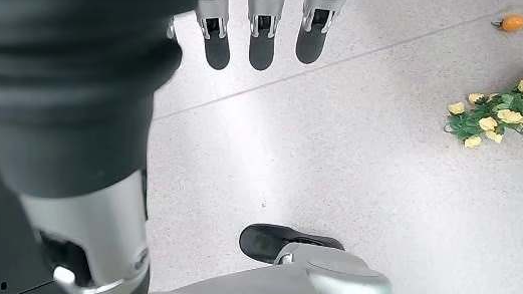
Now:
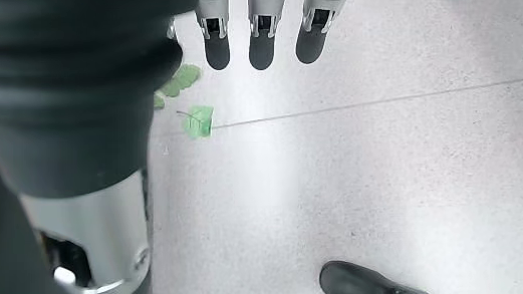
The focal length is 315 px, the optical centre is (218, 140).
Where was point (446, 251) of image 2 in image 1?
[344, 208]
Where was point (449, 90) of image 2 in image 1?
[339, 60]
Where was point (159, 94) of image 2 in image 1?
hidden
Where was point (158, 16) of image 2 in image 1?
on the gripper
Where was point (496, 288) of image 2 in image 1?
[390, 236]
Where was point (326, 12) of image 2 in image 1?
on the gripper
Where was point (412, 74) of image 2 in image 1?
hidden
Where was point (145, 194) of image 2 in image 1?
on the gripper
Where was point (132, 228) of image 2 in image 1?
on the gripper
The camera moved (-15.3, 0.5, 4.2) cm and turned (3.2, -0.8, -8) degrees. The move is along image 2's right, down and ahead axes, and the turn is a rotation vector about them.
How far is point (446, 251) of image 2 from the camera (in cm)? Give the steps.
In image 1: (344, 208)
Lens distortion: small
With the camera's turn undone = (344, 208) rotated by (-3.2, 0.8, 8) degrees = (339, 245)
Shift in x = 339 - 446 = -107 px
Pixels from centre = 339 - 218 = 121 px
Depth = (focal length * move right - pixels from centre * move ahead) / shift = (315 * (-15.3) - 121 * 4.2) / (-107) = (-4819.5 - 508.2) / (-107) = -5327.7 / (-107) = 49.8 cm
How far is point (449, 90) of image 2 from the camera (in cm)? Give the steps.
In image 1: (339, 60)
Lens distortion: small
With the camera's turn undone = (339, 60) rotated by (-3.2, 0.8, 8) degrees = (351, 96)
Shift in x = 351 - 449 = -98 px
Pixels from centre = 351 - 218 = 133 px
Depth = (focal length * move right - pixels from centre * move ahead) / shift = (315 * (-15.3) - 133 * 4.2) / (-98) = (-4819.5 - 558.6) / (-98) = -5378.1 / (-98) = 54.9 cm
